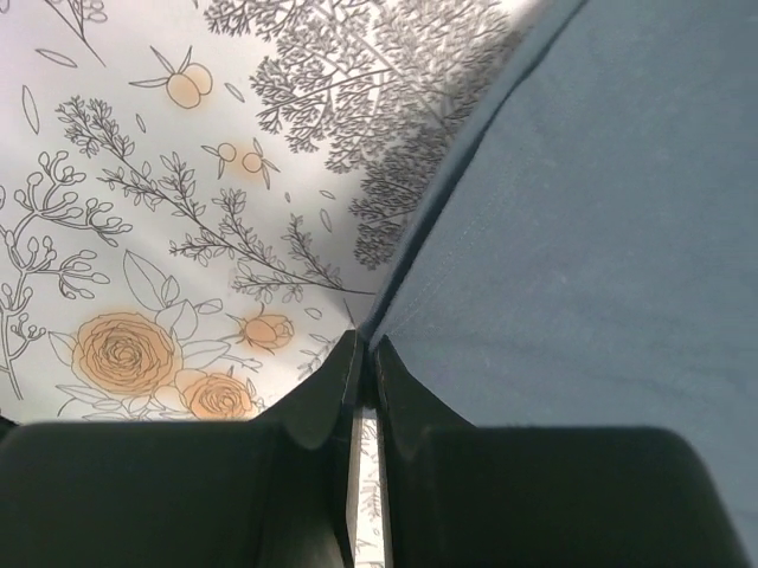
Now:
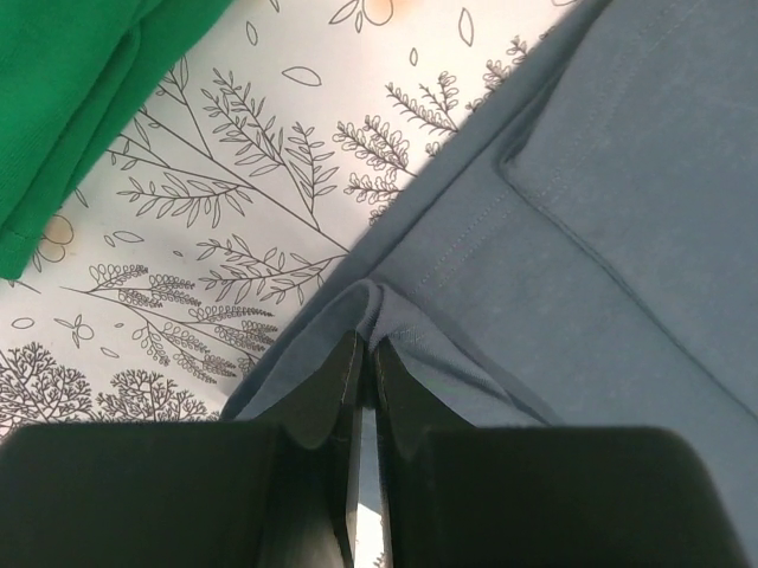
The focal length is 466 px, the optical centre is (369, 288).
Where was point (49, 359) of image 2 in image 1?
out of view
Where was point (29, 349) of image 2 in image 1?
out of view
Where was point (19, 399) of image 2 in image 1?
out of view
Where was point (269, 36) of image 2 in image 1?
out of view
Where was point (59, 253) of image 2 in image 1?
out of view
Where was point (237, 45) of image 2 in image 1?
out of view
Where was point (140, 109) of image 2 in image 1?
out of view
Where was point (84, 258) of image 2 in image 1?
out of view
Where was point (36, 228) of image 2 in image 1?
out of view
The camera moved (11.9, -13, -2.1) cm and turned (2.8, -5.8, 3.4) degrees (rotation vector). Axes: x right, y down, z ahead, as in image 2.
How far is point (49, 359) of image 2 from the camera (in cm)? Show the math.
Match in image 1: out of view, so can't triangulate
Estimated depth: about 16.3 cm
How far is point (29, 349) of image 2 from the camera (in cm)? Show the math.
Match in image 1: out of view, so can't triangulate
Estimated depth: about 16.1 cm
